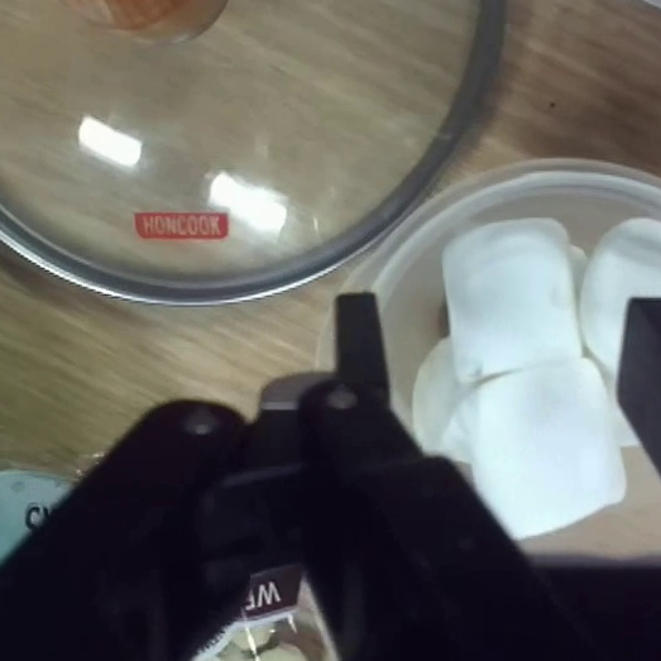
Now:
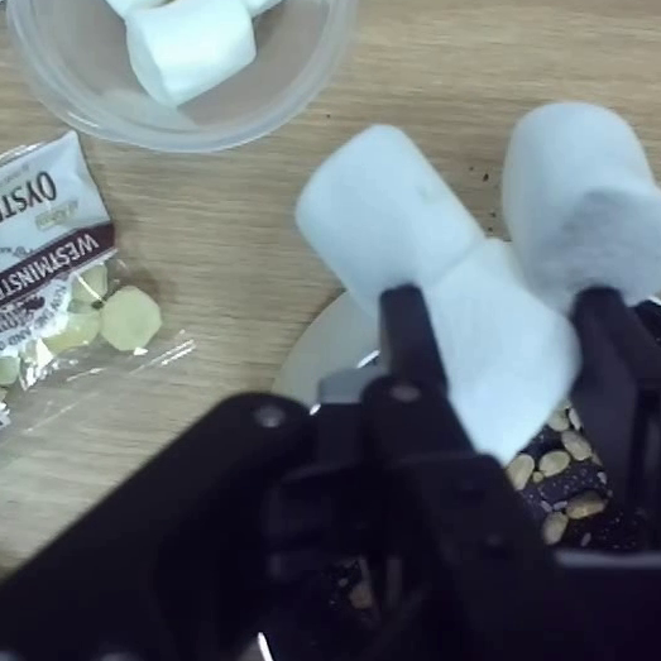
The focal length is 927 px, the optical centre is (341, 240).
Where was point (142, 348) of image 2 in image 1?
out of view
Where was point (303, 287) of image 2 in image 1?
out of view
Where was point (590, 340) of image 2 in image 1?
on the gripper
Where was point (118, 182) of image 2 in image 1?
hidden
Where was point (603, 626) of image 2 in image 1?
on the gripper
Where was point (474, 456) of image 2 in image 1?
on the gripper
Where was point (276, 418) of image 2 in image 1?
on the gripper
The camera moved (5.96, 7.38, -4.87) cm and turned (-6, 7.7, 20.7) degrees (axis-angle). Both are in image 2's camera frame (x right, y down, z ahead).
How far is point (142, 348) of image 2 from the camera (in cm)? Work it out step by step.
Match in image 1: out of view, so can't triangulate
Depth by eye: about 32.4 cm
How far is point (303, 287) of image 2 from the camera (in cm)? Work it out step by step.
Match in image 1: out of view, so can't triangulate
Depth by eye: about 32.4 cm
